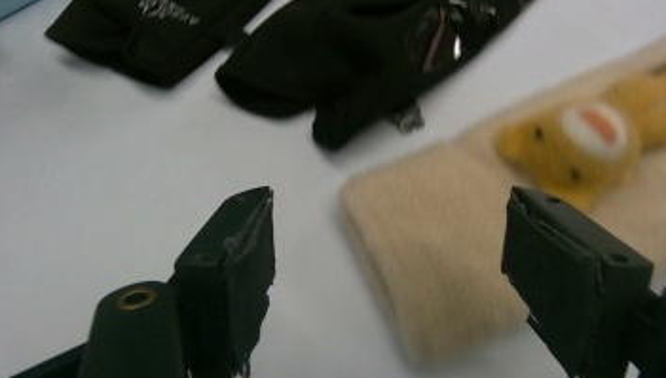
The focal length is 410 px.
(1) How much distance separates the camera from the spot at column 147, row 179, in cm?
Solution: 19.4
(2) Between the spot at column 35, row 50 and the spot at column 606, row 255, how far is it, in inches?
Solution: 12.0
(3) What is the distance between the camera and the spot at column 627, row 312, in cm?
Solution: 6.5
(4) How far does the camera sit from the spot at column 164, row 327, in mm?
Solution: 61
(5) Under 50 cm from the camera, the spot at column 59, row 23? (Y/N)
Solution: Y
